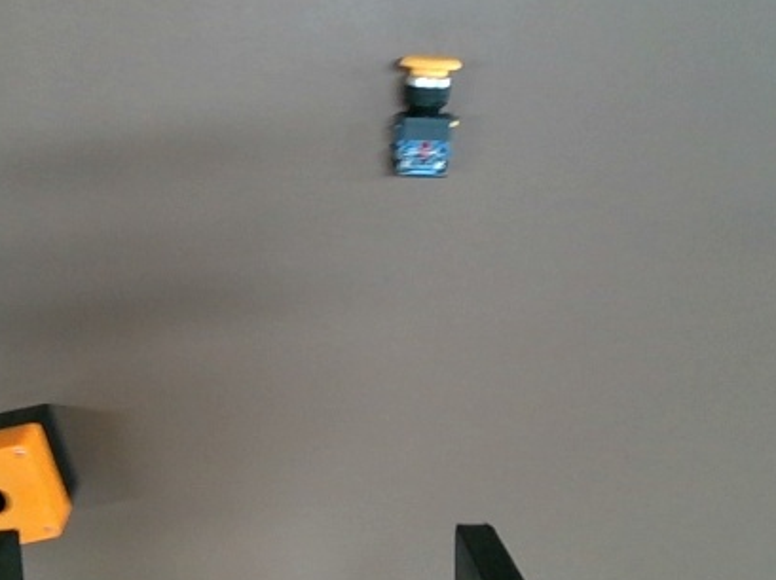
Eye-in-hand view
Along the tool axis, the orange-capped button at (x=424, y=118) sits beyond the tool tip by 13.0in.
Relative to where the gripper currently aims, the orange-capped button at (x=424, y=118) lies 4.1in to the right and 4.8in up.
To bring the tool in line with the orange cube at (x=2, y=488), nudge it left.
Along the tool axis, the orange cube at (x=2, y=488) sits beyond the tool tip by 13.3in.
